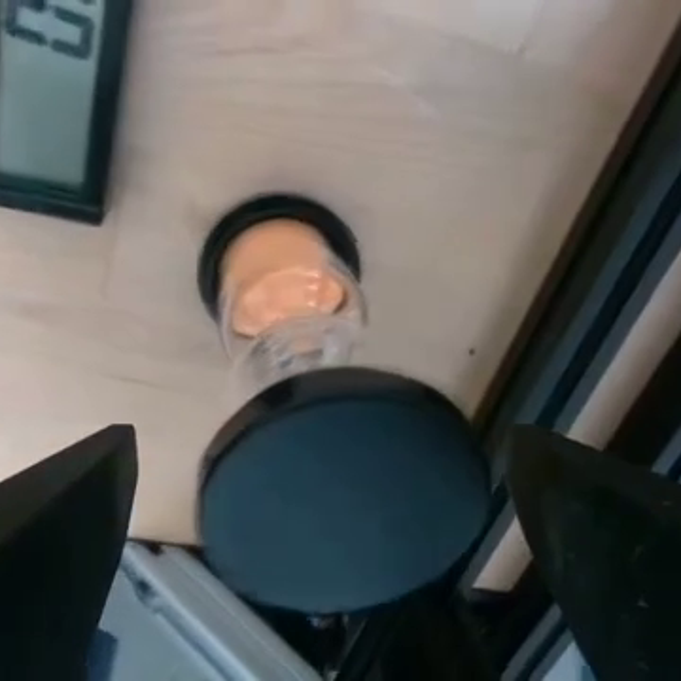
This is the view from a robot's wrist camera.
Any idea how wide the black cap at <343, 500> is? Report lengths in centimeters. Answer in JSON. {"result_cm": 4.9}
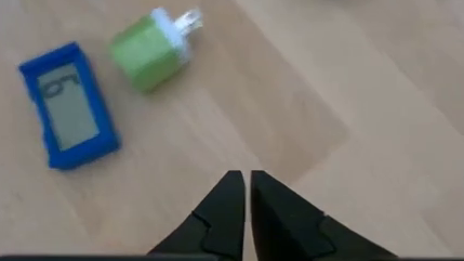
Any idea how wide the green-and-white plug adapter at <150, 48> is? Report lengths in centimeters. Answer in JSON. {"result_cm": 3.1}
